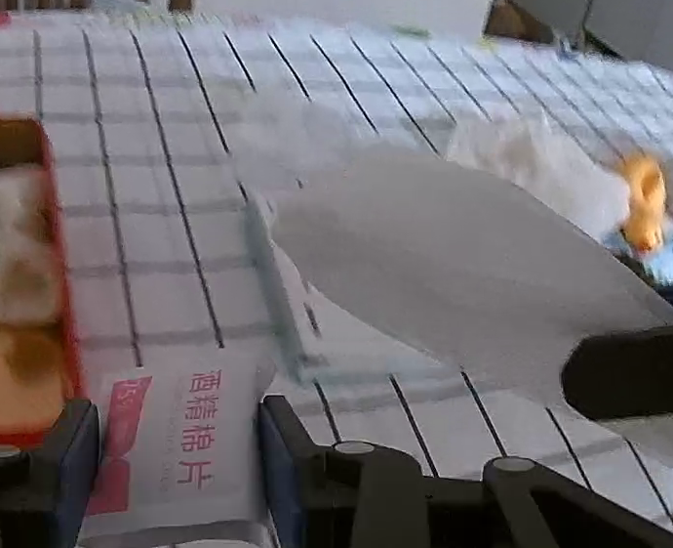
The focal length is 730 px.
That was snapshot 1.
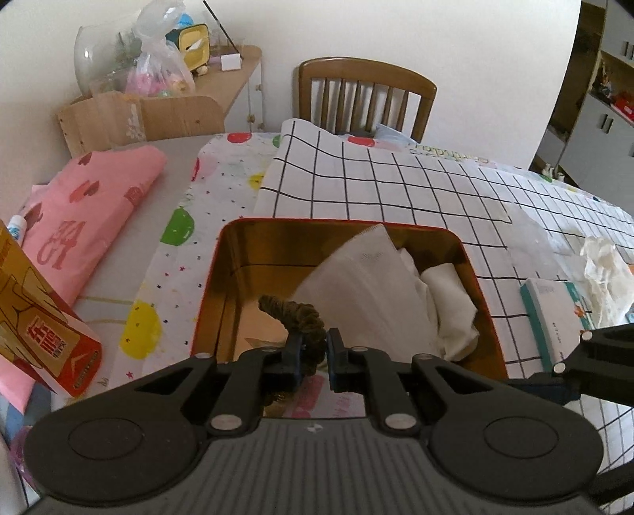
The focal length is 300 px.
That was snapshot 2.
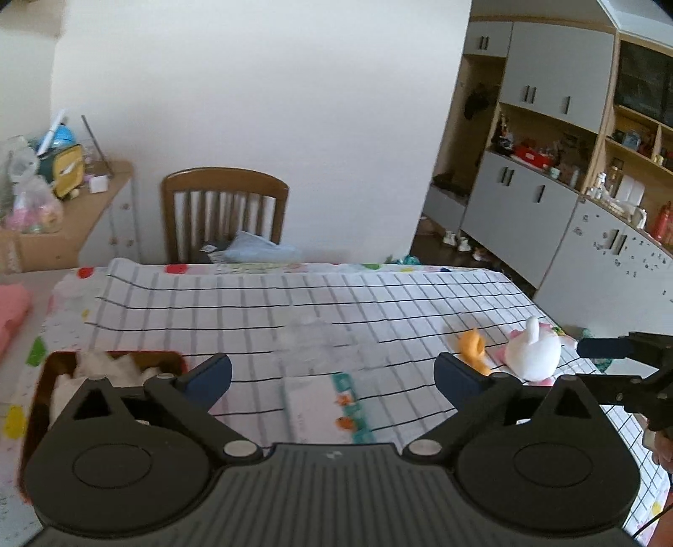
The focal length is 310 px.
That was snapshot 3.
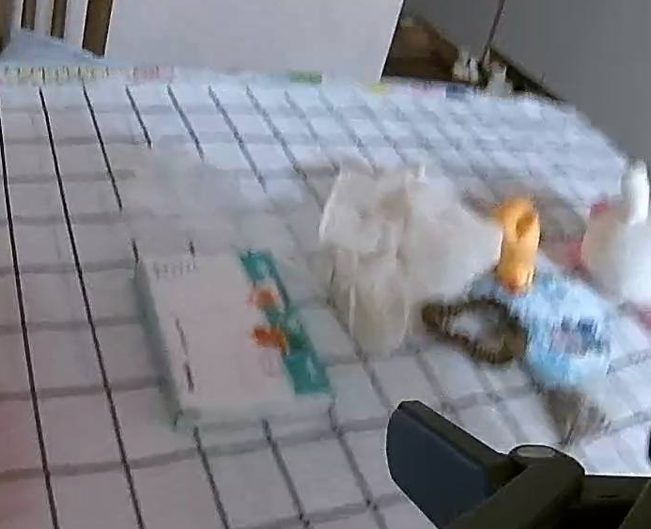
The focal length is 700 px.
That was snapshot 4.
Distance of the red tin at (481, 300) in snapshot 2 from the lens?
0.181 metres.

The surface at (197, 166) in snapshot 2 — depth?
The surface at (197, 166) in snapshot 2 sits about 0.351 metres away.

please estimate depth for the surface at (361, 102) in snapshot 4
Approximately 0.706 metres.

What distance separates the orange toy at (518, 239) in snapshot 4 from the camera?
I'd say 0.555 metres.

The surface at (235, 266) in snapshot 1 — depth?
The camera is 0.378 metres from the surface at (235, 266) in snapshot 1.

